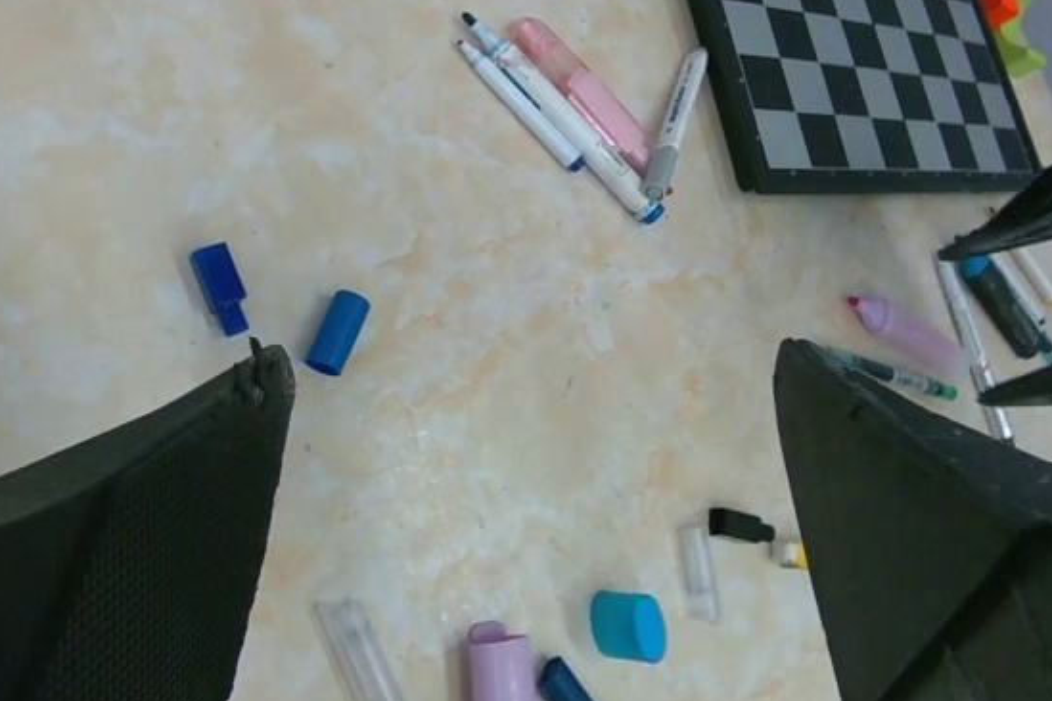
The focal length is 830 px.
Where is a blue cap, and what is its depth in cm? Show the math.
Position in the image: (347, 311)
Edge pixels: (320, 372), (355, 293)
Size in pixels = sqrt((355 - 320)**2 + (372 - 293)**2) = 86 px
Actual size ~ 3.3 cm
Distance from the camera = focal length * actual size / size in pixels = 830 * 3.3 / 86 = 31.8 cm
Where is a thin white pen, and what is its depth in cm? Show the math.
Position in the image: (504, 89)
Edge pixels: (459, 40), (580, 169)
Size in pixels = sqrt((580 - 459)**2 + (169 - 40)**2) = 177 px
Actual size ~ 8.5 cm
Distance from the camera = focal length * actual size / size in pixels = 830 * 8.5 / 177 = 39.9 cm
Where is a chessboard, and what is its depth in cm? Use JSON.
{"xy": [861, 85], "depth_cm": 53.3}
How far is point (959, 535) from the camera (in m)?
0.083
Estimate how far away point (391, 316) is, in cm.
34.3
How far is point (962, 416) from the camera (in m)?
0.516
